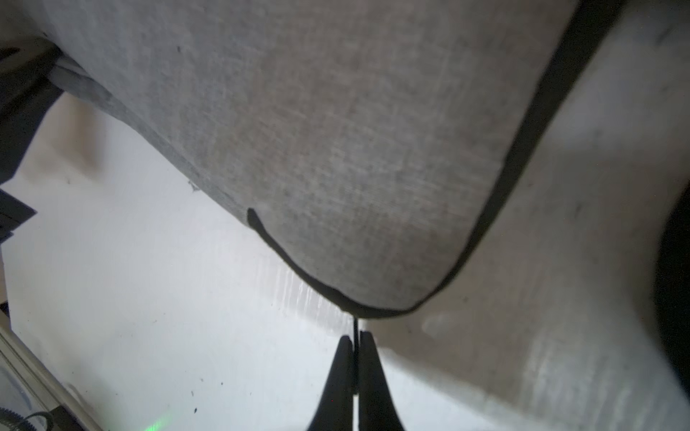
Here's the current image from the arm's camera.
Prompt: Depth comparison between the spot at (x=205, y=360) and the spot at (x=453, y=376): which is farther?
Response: the spot at (x=205, y=360)

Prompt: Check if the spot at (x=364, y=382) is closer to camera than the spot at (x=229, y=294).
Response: yes

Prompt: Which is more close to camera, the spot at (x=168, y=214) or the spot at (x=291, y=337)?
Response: the spot at (x=291, y=337)

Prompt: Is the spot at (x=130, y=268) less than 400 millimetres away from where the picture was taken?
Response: yes

